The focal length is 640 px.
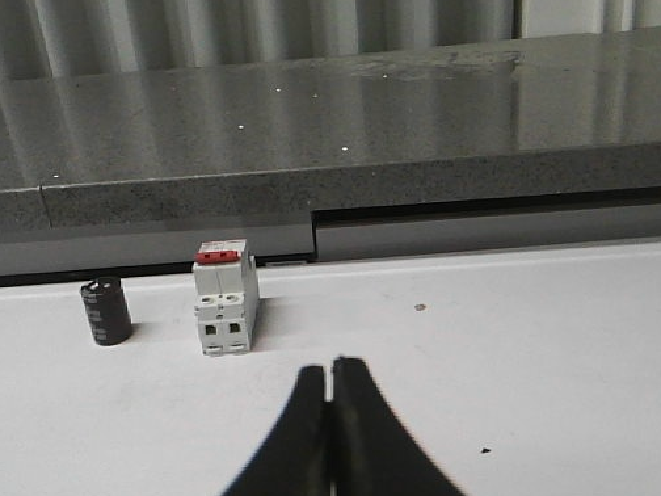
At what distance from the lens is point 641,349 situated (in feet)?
1.449

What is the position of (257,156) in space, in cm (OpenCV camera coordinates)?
(-6.6, -8.3, 58.3)

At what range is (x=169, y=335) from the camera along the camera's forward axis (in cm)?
50.6

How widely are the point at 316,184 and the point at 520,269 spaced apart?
0.188 meters

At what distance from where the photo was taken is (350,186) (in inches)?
21.51

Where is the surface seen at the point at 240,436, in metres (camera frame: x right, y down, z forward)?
(-0.055, 0.115, 0.397)

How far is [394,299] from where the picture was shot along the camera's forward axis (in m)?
0.525

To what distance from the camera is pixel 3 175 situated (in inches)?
23.28

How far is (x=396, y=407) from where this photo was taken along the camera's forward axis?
0.408m

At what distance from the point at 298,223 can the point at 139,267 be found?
0.155 m

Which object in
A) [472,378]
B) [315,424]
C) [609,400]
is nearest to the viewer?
[315,424]

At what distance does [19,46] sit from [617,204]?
3.235 feet

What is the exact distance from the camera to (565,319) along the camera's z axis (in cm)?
48.1

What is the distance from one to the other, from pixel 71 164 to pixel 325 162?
244 millimetres

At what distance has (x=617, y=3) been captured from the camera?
1.032 meters

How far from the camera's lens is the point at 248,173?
1.784 feet

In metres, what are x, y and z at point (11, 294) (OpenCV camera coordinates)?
(-0.289, 0.042, 0.588)

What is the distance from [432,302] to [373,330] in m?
0.060

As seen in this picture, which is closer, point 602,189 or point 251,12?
point 602,189

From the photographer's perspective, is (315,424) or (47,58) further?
(47,58)

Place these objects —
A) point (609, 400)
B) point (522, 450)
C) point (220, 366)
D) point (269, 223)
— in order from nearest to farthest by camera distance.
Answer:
point (522, 450) → point (609, 400) → point (220, 366) → point (269, 223)

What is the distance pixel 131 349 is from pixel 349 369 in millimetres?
417
